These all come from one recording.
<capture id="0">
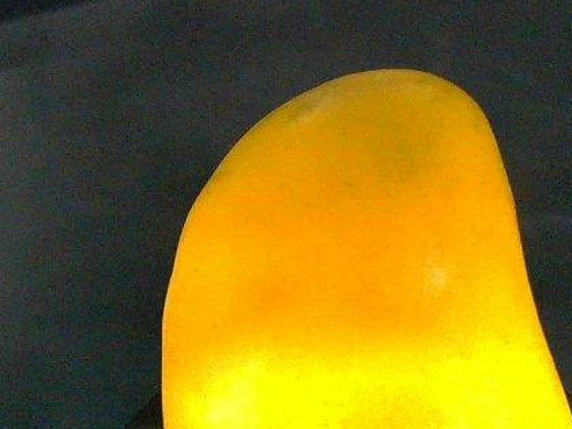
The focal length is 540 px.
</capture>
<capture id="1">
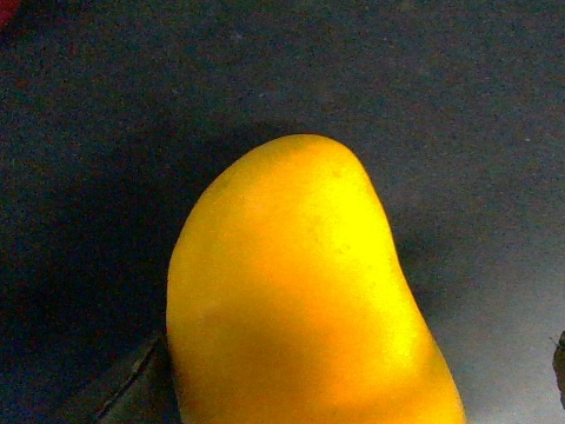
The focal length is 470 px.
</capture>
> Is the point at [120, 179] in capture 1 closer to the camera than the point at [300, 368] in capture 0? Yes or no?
No.
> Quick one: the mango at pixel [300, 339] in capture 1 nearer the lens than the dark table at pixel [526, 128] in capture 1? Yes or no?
Yes.
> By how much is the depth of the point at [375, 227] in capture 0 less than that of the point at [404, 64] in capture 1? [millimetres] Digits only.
82
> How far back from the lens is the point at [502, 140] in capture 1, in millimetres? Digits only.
149
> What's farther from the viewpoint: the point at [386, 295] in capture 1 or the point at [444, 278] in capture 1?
point at [444, 278] in capture 1
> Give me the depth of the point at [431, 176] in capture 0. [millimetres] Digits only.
74
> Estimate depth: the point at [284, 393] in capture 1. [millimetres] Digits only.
82
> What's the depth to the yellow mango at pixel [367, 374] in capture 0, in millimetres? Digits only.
65
